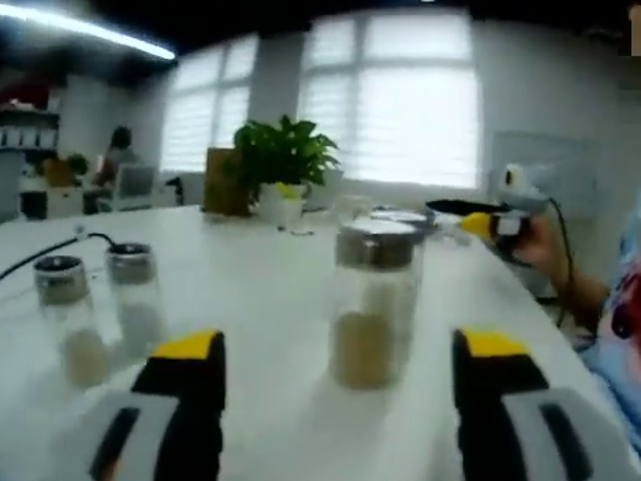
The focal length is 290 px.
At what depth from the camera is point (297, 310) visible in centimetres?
32.7

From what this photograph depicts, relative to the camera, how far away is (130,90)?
404.4cm

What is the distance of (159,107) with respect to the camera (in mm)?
3654

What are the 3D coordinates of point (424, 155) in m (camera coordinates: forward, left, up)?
(2.226, -0.881, 0.715)

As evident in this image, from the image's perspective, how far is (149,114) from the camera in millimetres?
3792

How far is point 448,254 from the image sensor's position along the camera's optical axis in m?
0.63

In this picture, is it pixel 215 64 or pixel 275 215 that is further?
pixel 215 64

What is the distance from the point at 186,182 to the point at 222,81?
1398mm

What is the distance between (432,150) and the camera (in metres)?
2.19

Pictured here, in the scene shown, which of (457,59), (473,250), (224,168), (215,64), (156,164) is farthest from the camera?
(156,164)

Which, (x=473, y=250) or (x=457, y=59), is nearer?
(x=473, y=250)

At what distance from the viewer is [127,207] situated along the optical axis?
2054mm

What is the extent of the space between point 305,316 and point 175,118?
4220 mm

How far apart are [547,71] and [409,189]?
1.75 meters

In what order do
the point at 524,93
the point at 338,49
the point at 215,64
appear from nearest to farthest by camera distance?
the point at 524,93 < the point at 338,49 < the point at 215,64

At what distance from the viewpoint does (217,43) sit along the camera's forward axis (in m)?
3.01

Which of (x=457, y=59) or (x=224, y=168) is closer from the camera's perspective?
(x=224, y=168)

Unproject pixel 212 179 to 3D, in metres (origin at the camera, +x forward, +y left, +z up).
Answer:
(1.005, 0.411, 0.220)

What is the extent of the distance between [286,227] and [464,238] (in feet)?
1.75

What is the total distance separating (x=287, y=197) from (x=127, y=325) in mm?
720

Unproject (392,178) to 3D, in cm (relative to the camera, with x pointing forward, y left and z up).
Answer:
(237.4, -62.7, 53.4)

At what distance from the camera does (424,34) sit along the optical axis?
2002 millimetres

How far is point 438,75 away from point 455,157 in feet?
2.52
